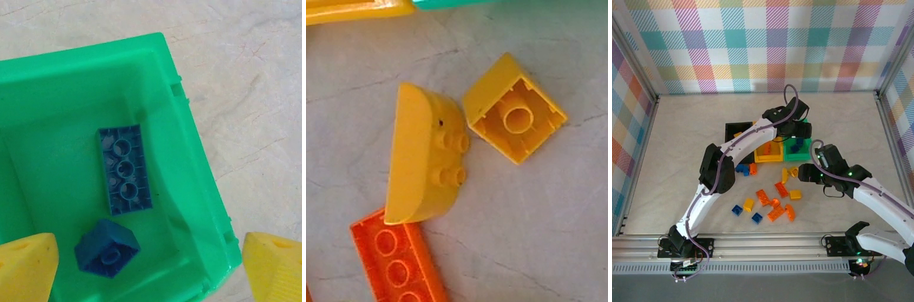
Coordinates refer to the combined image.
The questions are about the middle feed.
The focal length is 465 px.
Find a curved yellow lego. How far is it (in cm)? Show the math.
Location: (425, 155)
Edge pixels: (422, 220), (436, 93)
Size in the image = √((436 − 422)² + (220 − 93)²) = 128 px
Physical size ≈ 5.8 cm
Depth = focal length × physical size ÷ size in the image = 465 × 5.8 ÷ 128 = 21.1 cm
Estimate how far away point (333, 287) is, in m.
0.248
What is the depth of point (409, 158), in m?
0.202
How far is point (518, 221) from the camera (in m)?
0.216
